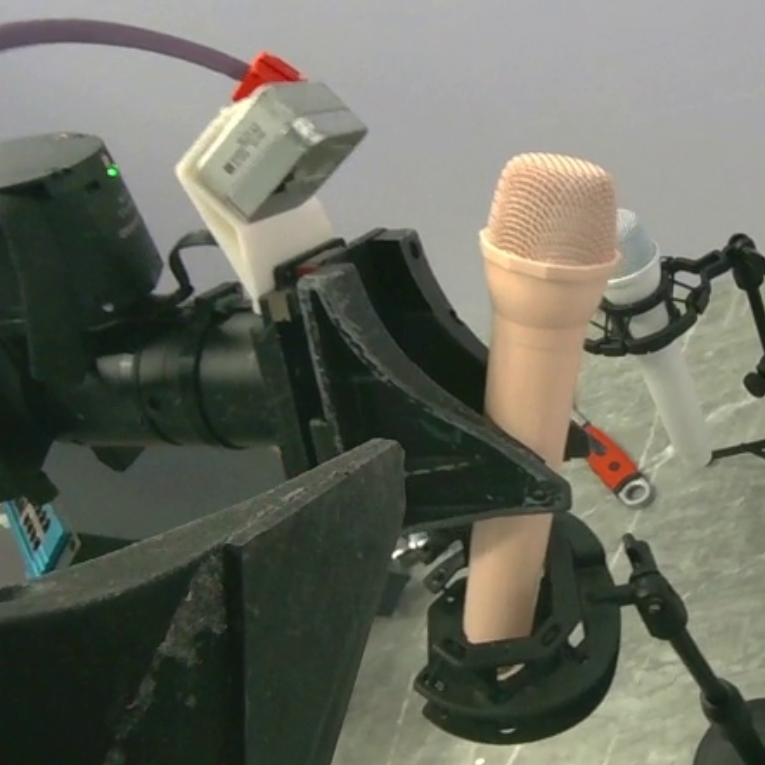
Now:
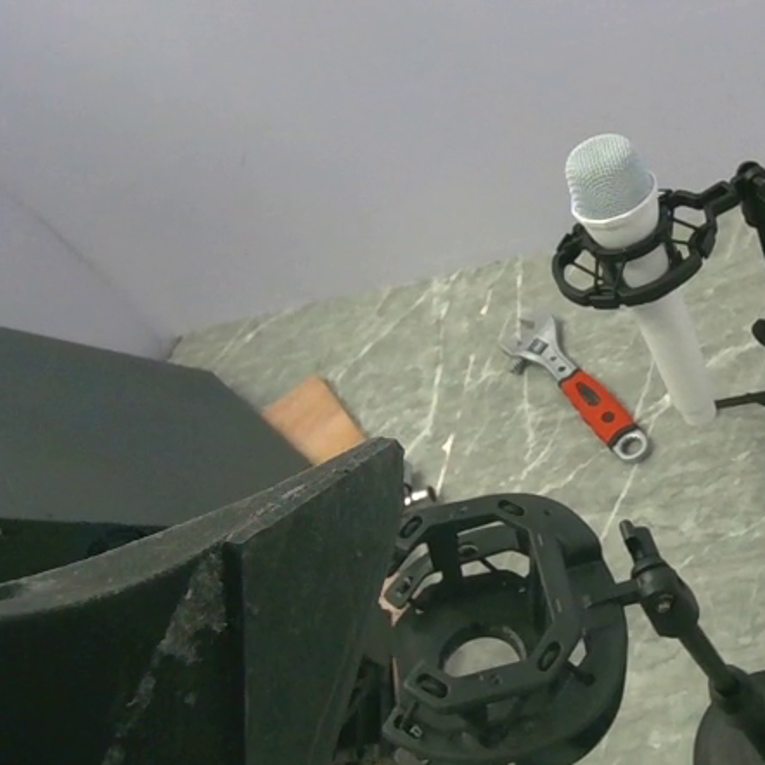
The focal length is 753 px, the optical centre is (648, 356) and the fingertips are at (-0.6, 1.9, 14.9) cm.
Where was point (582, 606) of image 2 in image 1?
[583, 597]
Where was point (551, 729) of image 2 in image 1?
[548, 695]
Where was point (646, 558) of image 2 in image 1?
[643, 567]
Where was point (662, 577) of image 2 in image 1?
[654, 582]
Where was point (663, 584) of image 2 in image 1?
[655, 588]
